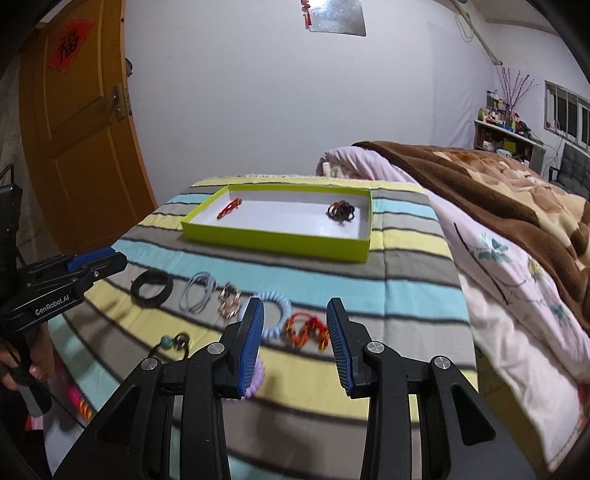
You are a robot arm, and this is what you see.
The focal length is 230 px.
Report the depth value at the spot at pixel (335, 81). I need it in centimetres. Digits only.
110.3

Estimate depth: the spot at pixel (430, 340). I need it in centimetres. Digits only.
16.5

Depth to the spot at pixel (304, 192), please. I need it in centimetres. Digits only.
39.3

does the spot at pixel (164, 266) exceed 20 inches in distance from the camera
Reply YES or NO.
NO

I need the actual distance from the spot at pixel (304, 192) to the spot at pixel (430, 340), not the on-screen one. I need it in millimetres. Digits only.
309

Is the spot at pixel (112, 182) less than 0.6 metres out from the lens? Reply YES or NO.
NO

